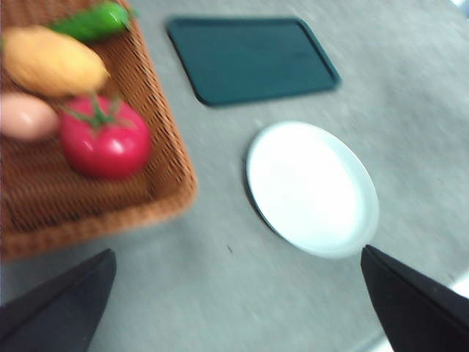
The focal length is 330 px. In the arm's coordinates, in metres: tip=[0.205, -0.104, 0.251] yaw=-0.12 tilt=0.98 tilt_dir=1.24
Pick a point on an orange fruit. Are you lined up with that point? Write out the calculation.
Orange fruit: pixel (53, 62)
Spot straight below the gripper: (167, 343)
Error right in the picture ≈ -0.148 m
Error up in the picture ≈ 0.232 m
Picture right, in the arm's axes = (cos(yaw), sin(yaw)) = (cos(-0.12), sin(-0.12)) = (0.993, -0.120)
Picture up, in the arm's axes = (-sin(yaw), cos(yaw)) = (0.120, 0.993)
Move = error right * picture right + error up * picture up = -0.148 * (0.993, -0.120) + 0.232 * (0.120, 0.993) = (-0.119, 0.248) m
Target = tip + move = (0.205, -0.104) + (-0.119, 0.248) = (0.086, 0.144) m
Length of the move = sqrt((-0.119)^2 + 0.248^2) = 0.275 m
Lined up (within 0.02 m)? 0.275 >= 0.02, so no
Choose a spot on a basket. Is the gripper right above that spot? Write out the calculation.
Basket: pixel (158, 184)
Spot straight below the gripper: (167, 343)
Error right in the picture ≈ -0.031 m
Error up in the picture ≈ 0.146 m
Picture right, in the arm's axes = (cos(yaw), sin(yaw)) = (cos(-0.12), sin(-0.12)) = (0.993, -0.120)
Picture up, in the arm's axes = (-sin(yaw), cos(yaw)) = (0.120, 0.993)
Move = error right * picture right + error up * picture up = -0.031 * (0.993, -0.120) + 0.146 * (0.120, 0.993) = (-0.013, 0.149) m
Target = tip + move = (0.205, -0.104) + (-0.013, 0.149) = (0.192, 0.045) m
Length of the move = sqrt((-0.013)^2 + 0.149^2) = 0.150 m
Lined up (within 0.02 m)? 0.150 >= 0.02, so no
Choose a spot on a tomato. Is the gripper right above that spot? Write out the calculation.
Tomato: pixel (104, 138)
Spot straight below the gripper: (167, 343)
Error right in the picture ≈ -0.083 m
Error up in the picture ≈ 0.149 m
Picture right, in the arm's axes = (cos(yaw), sin(yaw)) = (cos(-0.12), sin(-0.12)) = (0.993, -0.120)
Picture up, in the arm's axes = (-sin(yaw), cos(yaw)) = (0.120, 0.993)
Move = error right * picture right + error up * picture up = -0.083 * (0.993, -0.120) + 0.149 * (0.120, 0.993) = (-0.065, 0.158) m
Target = tip + move = (0.205, -0.104) + (-0.065, 0.158) = (0.140, 0.054) m
Length of the move = sqrt((-0.065)^2 + 0.158^2) = 0.171 m
Lined up (within 0.02 m)? 0.171 >= 0.02, so no
